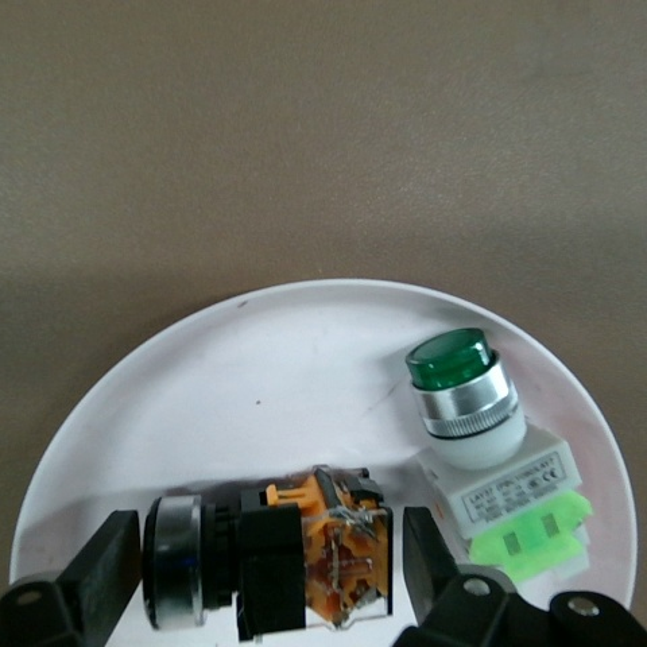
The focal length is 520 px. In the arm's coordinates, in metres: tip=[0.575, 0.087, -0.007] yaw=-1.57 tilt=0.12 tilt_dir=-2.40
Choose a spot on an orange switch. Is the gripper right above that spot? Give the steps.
Orange switch: pixel (275, 564)
Spot straight below the gripper: (273, 526)
Gap right in the picture ≈ 0.000 m
Gap up in the picture ≈ 0.004 m
Picture right, in the arm's axes = (cos(yaw), sin(yaw)) = (cos(-1.57), sin(-1.57)) = (0.001, -1.000)
Picture up, in the arm's axes = (-sin(yaw), cos(yaw)) = (1.000, 0.001)
Move = gap right × picture right + gap up × picture up = 0.000 × (0.001, -1.000) + 0.004 × (1.000, 0.001) = (0.004, 0.000) m
Goal = tip + move = (0.575, 0.087) + (0.004, 0.000) = (0.579, 0.087) m
Distance to move = √(0.004² + 0.000²) = 0.004 m
Lined up (within 0.02 m)? 0.004 < 0.02, so yes
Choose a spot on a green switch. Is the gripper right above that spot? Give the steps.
Green switch: pixel (484, 452)
Spot straight below the gripper: (273, 526)
Gap right in the picture ≈ 0.057 m
Gap up in the picture ≈ 0.031 m
Picture right, in the arm's axes = (cos(yaw), sin(yaw)) = (cos(-1.57), sin(-1.57)) = (0.001, -1.000)
Picture up, in the arm's axes = (-sin(yaw), cos(yaw)) = (1.000, 0.001)
Move = gap right × picture right + gap up × picture up = 0.057 × (0.001, -1.000) + 0.031 × (1.000, 0.001) = (0.031, -0.057) m
Goal = tip + move = (0.575, 0.087) + (0.031, -0.057) = (0.606, 0.030) m
Distance to move = √(0.031² + (-0.057)²) = 0.065 m
Lined up (within 0.02 m)? 0.065 ≥ 0.02, so no
